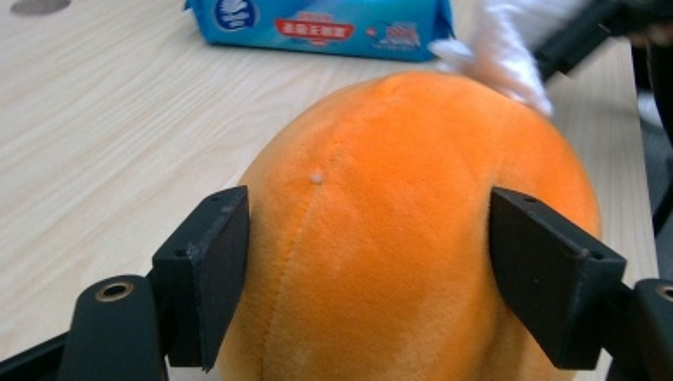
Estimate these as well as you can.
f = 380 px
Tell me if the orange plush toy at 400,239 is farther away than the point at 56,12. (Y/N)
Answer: N
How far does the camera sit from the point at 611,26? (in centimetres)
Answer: Approx. 13.5 centimetres
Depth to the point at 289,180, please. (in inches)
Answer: Approx. 3.5 inches
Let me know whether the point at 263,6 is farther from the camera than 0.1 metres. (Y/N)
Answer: Y
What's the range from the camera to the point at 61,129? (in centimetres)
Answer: Approx. 23.8 centimetres
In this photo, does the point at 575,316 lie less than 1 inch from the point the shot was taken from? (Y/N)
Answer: N
